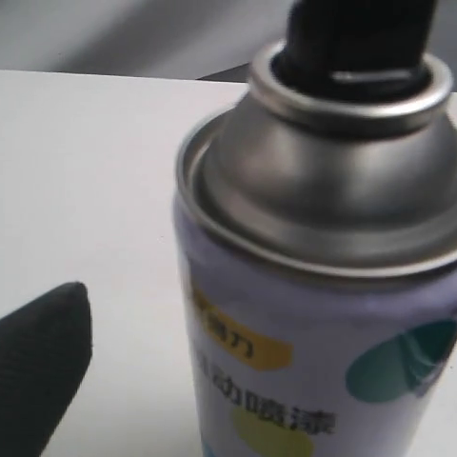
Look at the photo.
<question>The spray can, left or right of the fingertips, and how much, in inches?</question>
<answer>0.3 inches right, roughly.</answer>
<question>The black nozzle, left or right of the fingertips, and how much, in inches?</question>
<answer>0.4 inches right, roughly.</answer>
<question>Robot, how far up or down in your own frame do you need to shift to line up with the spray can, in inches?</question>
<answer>Moving 1.8 inches up aligns it.</answer>
